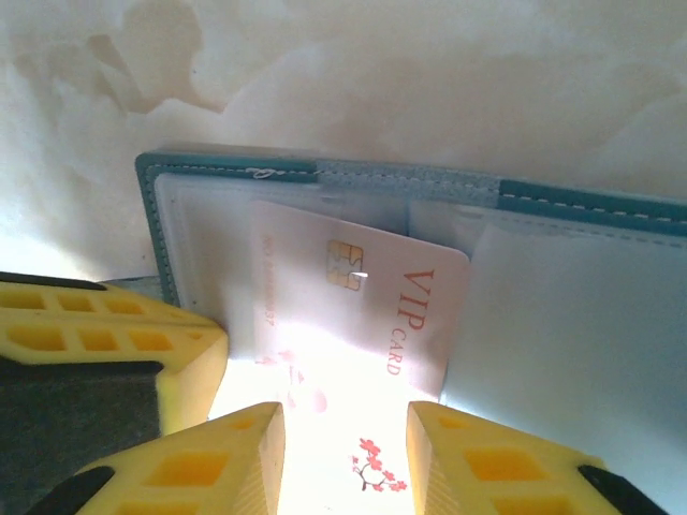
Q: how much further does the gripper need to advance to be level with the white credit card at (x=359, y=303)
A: 2.0 cm.
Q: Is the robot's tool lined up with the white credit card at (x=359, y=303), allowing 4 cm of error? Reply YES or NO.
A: YES.
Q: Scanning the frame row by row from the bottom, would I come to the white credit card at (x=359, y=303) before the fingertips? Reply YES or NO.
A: NO.
